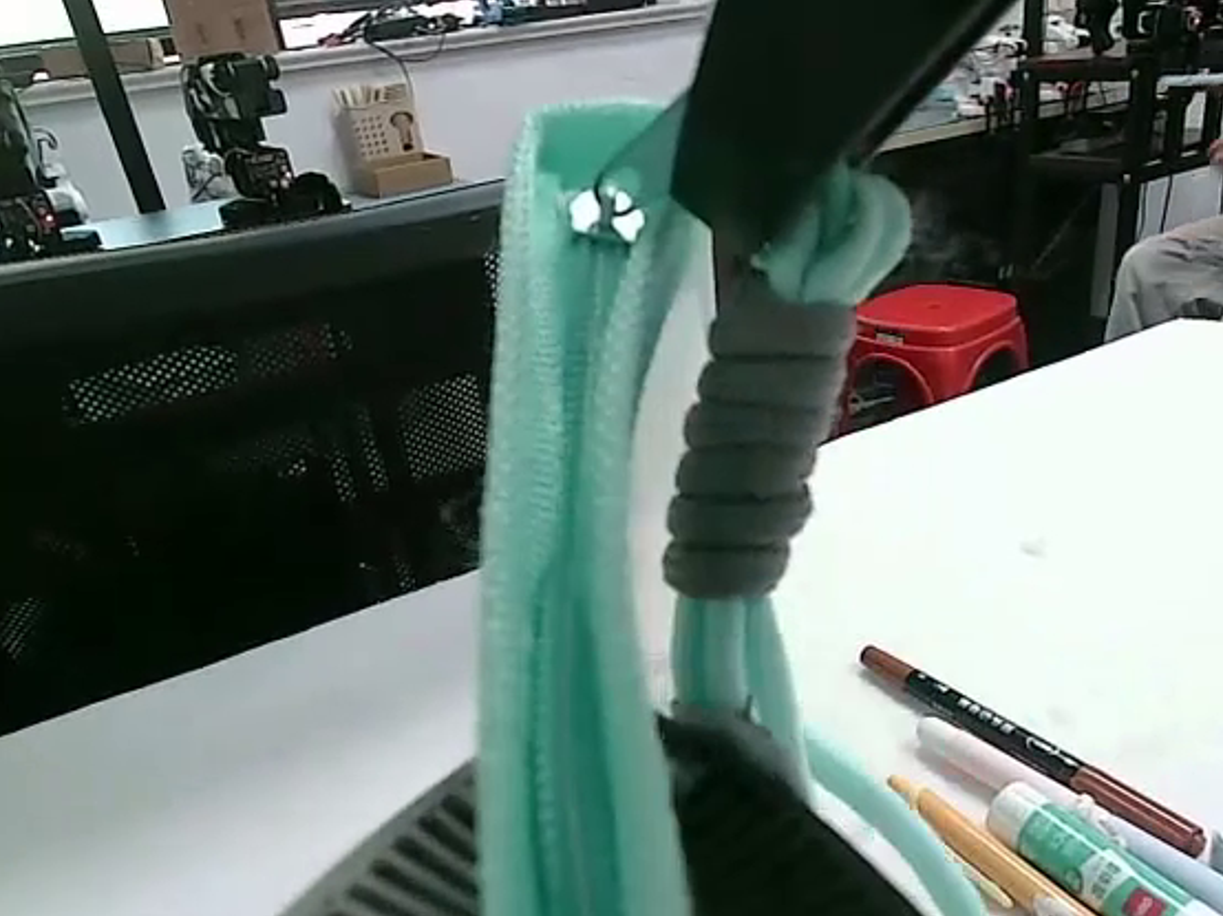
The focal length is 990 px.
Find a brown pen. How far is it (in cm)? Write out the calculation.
Position in the image: (994, 738)
Edges: (860, 657), (1204, 847)
Span in the image = sqrt((1204 - 860)^2 + (847 - 657)^2) = 393 px
Physical span: about 14.7 cm
Depth = focal length * physical span / span in the image = 990 * 14.7 / 393 = 37.0 cm
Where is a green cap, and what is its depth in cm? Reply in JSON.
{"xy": [1115, 892], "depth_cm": 29.3}
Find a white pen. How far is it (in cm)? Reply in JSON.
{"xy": [954, 760], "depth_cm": 37.2}
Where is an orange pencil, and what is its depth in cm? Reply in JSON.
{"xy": [1016, 879], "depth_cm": 30.8}
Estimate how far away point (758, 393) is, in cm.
12.0
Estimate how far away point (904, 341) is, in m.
2.161
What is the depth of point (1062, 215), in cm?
242.9
